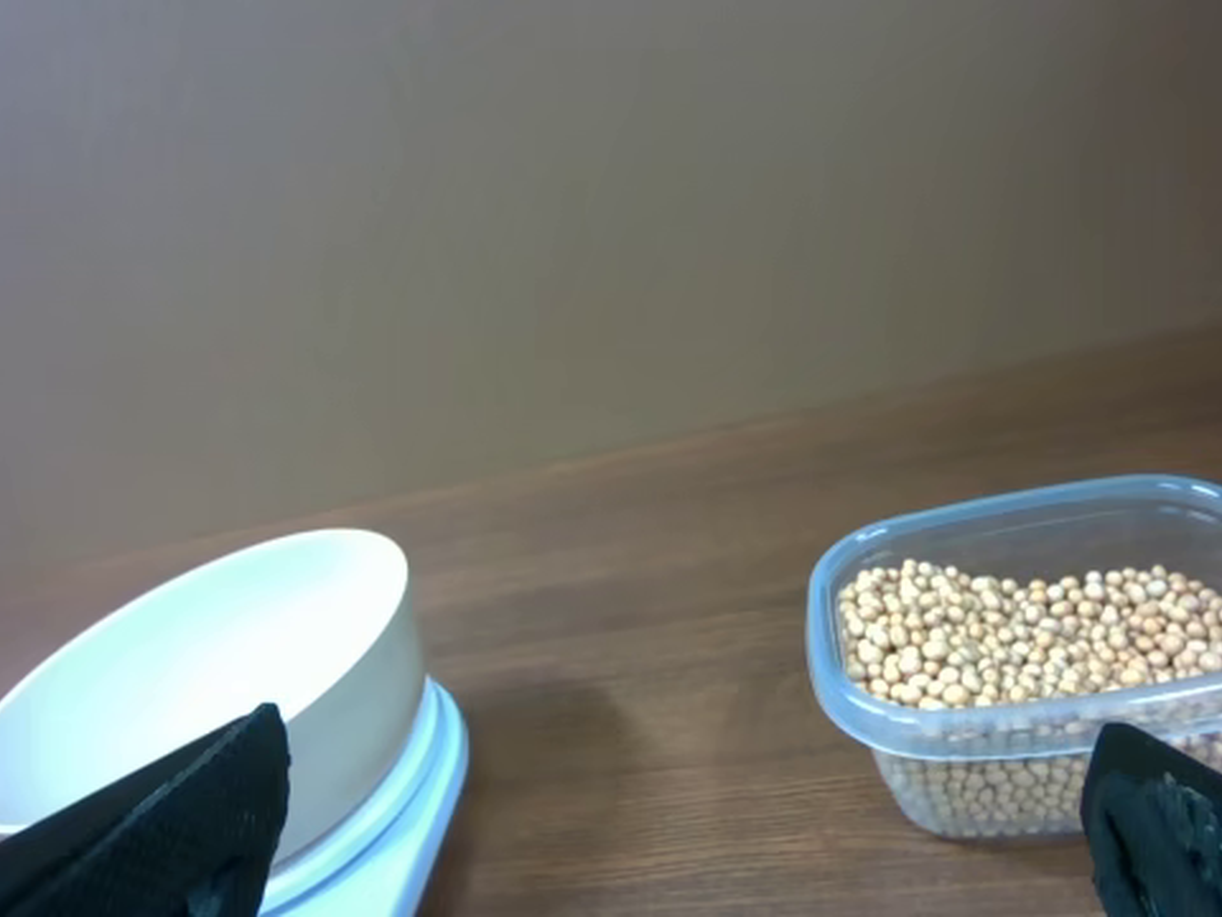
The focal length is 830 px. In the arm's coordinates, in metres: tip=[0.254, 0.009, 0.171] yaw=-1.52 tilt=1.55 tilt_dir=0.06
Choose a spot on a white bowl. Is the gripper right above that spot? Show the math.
White bowl: pixel (281, 625)
Going straight down, the gripper lands: below the image
Offset right in the image ≈ -0.234 m
Offset up in the image ≈ 0.245 m
Image right, in the arm's axes = (cos(yaw), sin(yaw)) = (cos(-1.52), sin(-1.52)) = (0.051, -0.999)
Image up, in the arm's axes = (-sin(yaw), cos(yaw)) = (0.999, 0.051)
Move = offset right × image right + offset up × image up = -0.234 × (0.051, -0.999) + 0.245 × (0.999, 0.051) = (0.233, 0.246) m
New position = tip + move = (0.254, 0.009) + (0.233, 0.246) = (0.487, 0.255) m
Length of the move = √(0.233² + 0.246²) = 0.339 m
Lined up (within 0.02 m)? 0.339 ≥ 0.02, so no
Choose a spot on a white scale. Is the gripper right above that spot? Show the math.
White scale: pixel (355, 877)
Going straight down, the gripper lands: below the image
Offset right in the image ≈ -0.169 m
Offset up in the image ≈ 0.131 m
Image right, in the arm's axes = (cos(yaw), sin(yaw)) = (cos(-1.52), sin(-1.52)) = (0.051, -0.999)
Image up, in the arm's axes = (-sin(yaw), cos(yaw)) = (0.999, 0.051)
Move = offset right × image right + offset up × image up = -0.169 × (0.051, -0.999) + 0.131 × (0.999, 0.051) = (0.122, 0.176) m
New position = tip + move = (0.254, 0.009) + (0.122, 0.176) = (0.376, 0.185) m
Length of the move = √(0.122² + 0.176²) = 0.214 m
Lined up (within 0.02 m)? 0.214 ≥ 0.02, so no
